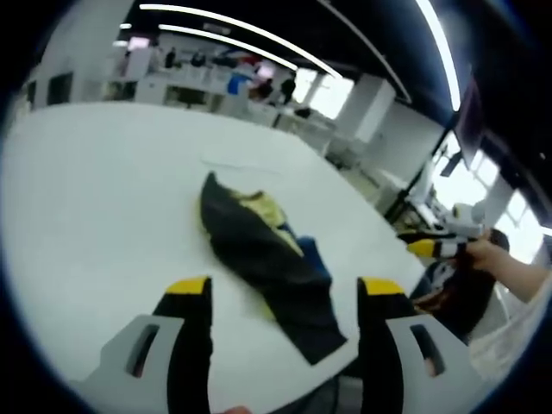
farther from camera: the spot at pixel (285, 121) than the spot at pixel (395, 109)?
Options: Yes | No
No
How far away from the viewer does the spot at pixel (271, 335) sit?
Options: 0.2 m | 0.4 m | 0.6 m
0.2 m
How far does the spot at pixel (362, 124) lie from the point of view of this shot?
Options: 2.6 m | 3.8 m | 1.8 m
3.8 m
